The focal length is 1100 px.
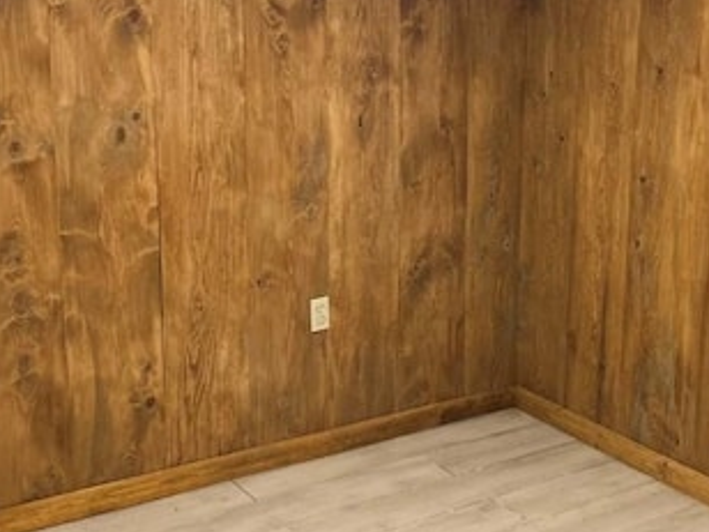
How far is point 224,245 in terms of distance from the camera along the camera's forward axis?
12.1ft

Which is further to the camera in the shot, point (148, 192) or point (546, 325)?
point (546, 325)

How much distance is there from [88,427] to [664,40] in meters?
2.23

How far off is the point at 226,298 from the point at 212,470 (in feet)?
1.95

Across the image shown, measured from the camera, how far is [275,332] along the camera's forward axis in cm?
387

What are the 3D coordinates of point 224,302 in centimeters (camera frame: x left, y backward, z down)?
(42, -374, 12)

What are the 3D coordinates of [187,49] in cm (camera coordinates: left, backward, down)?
(52, -349, -68)

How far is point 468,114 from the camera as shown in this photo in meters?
4.08

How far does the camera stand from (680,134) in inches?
138

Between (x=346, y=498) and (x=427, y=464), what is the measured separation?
0.38 m

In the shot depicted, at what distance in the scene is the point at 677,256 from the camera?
142 inches

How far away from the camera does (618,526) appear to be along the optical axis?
3.48 meters

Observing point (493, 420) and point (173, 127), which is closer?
point (173, 127)

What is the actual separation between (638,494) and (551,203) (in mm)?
1129

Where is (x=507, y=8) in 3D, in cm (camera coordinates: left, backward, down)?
(-57, -406, -97)

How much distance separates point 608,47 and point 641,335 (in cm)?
102

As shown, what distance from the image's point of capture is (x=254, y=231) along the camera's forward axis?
12.3 feet

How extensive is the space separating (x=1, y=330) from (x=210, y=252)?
0.67 metres

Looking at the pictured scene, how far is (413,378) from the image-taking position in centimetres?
421

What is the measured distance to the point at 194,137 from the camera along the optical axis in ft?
11.7

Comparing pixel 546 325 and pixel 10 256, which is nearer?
pixel 10 256
